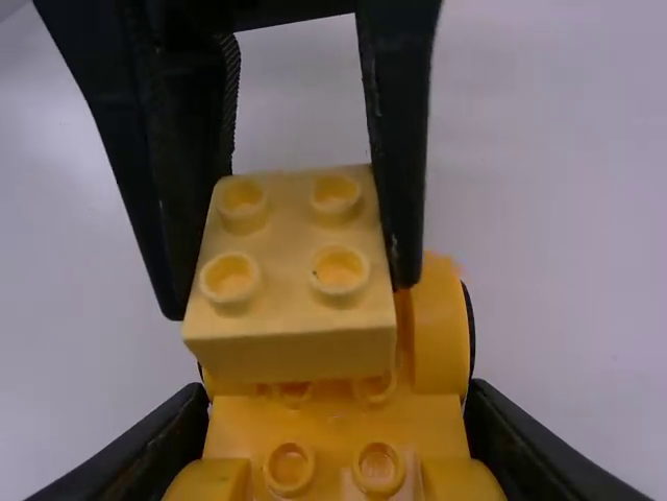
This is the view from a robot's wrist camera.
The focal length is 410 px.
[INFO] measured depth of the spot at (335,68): 8.7 in
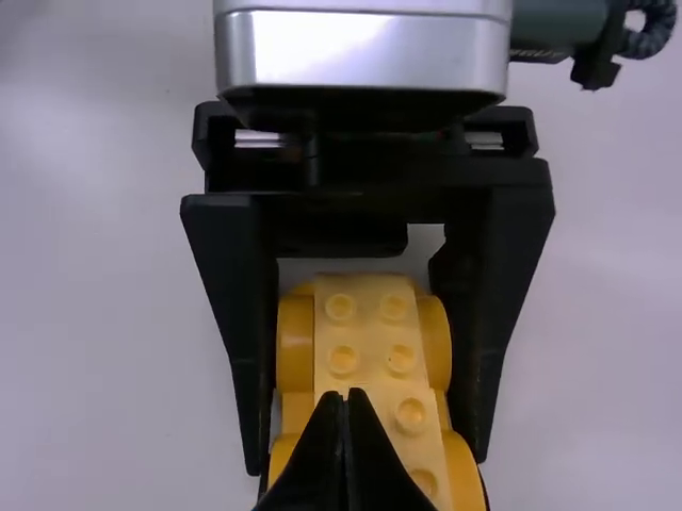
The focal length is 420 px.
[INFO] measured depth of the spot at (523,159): 4.4 in
